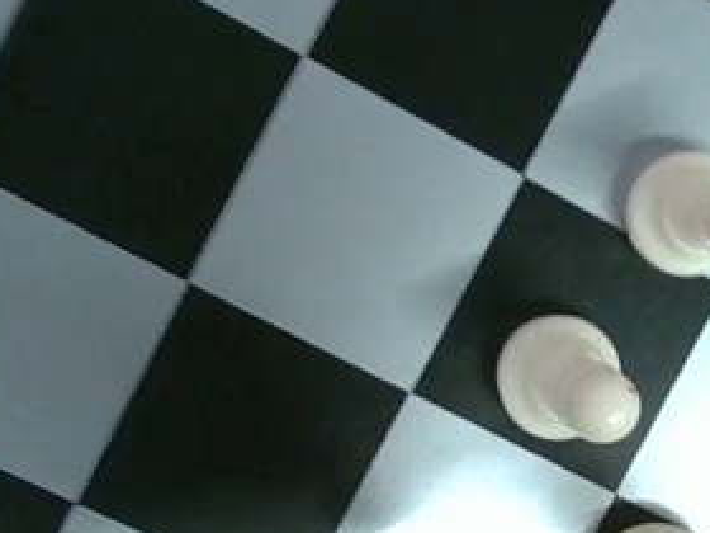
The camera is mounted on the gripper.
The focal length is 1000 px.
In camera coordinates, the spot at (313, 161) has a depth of thirteen centimetres.
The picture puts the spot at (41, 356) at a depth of twelve centimetres.
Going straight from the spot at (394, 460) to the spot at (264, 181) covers four centimetres.
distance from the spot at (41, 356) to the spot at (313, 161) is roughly four centimetres
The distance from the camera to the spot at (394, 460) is thirteen centimetres.
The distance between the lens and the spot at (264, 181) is twelve centimetres.
